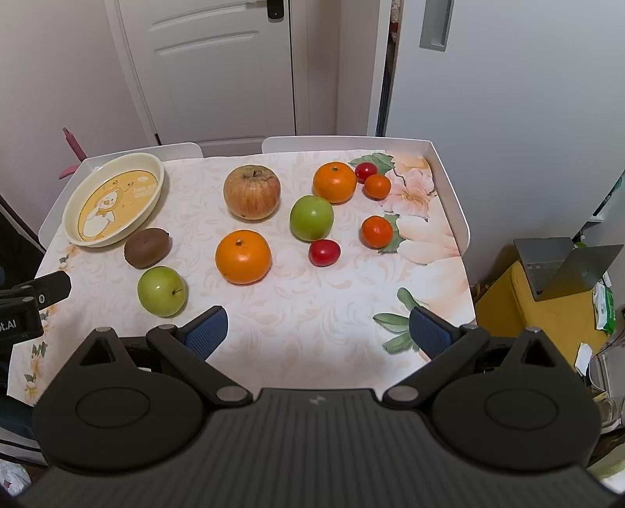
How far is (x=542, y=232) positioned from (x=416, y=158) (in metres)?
0.682

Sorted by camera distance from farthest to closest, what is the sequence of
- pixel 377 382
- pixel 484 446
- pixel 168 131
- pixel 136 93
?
pixel 168 131 > pixel 136 93 > pixel 377 382 > pixel 484 446

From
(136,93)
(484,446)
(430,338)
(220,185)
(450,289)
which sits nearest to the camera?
(484,446)

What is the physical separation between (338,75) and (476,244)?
0.914 metres

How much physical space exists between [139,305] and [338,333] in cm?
24.2

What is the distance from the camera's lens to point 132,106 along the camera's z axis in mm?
1164

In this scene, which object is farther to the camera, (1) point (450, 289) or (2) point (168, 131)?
(2) point (168, 131)

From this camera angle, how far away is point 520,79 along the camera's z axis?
1.273 ft

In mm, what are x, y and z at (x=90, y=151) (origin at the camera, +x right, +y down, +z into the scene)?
(-956, -377, 919)

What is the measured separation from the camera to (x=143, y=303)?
0.275 metres

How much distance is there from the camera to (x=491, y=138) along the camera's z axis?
50.6 cm

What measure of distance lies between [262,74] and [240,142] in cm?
41.5

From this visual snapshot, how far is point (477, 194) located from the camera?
64.4 cm

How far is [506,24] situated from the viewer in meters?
0.306

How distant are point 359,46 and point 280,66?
2.387 feet

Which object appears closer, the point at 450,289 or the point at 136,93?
the point at 450,289

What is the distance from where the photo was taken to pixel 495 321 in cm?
82.7

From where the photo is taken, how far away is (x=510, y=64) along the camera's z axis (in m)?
0.367

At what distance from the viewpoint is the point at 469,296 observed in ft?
1.010

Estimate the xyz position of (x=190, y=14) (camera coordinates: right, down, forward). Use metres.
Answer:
(-0.532, -0.953, 0.870)

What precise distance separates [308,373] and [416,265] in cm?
18.0

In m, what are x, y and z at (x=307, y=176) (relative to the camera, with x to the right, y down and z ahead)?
(-0.013, -0.098, 0.438)

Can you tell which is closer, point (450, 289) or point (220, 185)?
point (450, 289)
